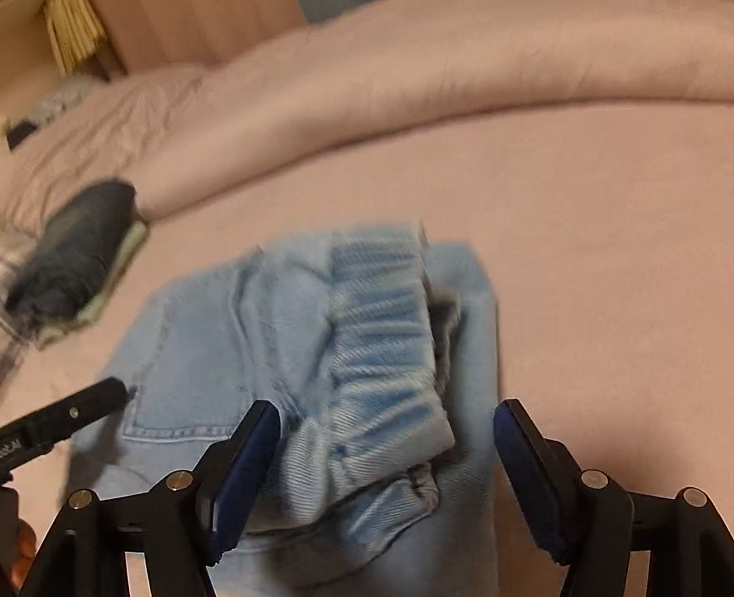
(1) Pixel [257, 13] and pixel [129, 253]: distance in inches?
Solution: around 30.9 inches
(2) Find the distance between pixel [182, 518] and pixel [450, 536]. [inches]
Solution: around 3.2 inches
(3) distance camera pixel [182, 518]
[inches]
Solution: around 2.4 inches
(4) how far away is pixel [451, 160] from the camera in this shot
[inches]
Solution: around 10.4 inches
